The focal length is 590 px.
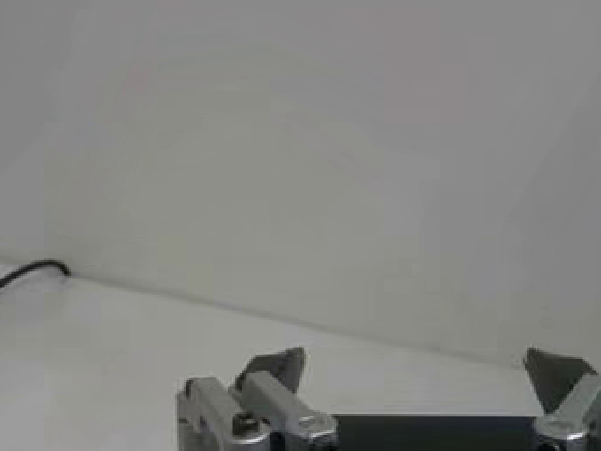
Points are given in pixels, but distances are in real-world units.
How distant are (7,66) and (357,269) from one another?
40.1cm

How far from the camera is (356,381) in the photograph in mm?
469

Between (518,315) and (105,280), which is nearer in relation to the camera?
(518,315)

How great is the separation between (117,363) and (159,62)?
0.276 meters

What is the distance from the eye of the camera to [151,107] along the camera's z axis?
582mm

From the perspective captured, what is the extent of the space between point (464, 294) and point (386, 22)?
248mm

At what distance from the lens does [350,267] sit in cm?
54.8

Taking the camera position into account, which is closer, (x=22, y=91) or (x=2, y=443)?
(x=2, y=443)

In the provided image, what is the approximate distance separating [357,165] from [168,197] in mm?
193

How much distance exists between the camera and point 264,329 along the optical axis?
55.2cm

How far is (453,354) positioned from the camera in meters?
0.532

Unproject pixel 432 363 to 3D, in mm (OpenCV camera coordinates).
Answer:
(118, 124, 513)

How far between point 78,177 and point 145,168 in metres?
0.077

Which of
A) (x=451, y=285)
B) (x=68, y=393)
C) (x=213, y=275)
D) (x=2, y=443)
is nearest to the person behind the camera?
(x=2, y=443)

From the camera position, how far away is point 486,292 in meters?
0.510

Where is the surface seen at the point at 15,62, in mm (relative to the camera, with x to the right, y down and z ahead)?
(-277, -160, 624)

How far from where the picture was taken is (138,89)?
58.3 centimetres

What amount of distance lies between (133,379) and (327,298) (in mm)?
192

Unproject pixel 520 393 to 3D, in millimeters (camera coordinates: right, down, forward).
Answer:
(183, 140, 466)

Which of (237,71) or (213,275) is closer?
(237,71)

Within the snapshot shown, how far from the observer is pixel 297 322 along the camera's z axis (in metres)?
0.576

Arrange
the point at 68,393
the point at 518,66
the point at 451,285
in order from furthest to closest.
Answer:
the point at 451,285 → the point at 518,66 → the point at 68,393

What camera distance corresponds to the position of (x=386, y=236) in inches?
20.84
